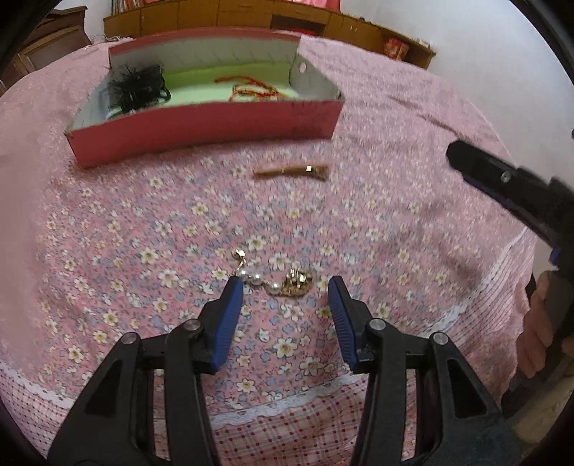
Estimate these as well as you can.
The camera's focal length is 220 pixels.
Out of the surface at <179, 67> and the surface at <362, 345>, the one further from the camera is the surface at <179, 67>.
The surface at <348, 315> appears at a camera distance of three inches.
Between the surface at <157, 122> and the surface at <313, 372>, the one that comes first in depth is the surface at <313, 372>.
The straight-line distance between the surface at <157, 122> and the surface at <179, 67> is six inches.
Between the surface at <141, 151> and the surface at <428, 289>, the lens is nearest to the surface at <428, 289>.
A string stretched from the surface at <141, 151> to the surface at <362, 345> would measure eight inches.
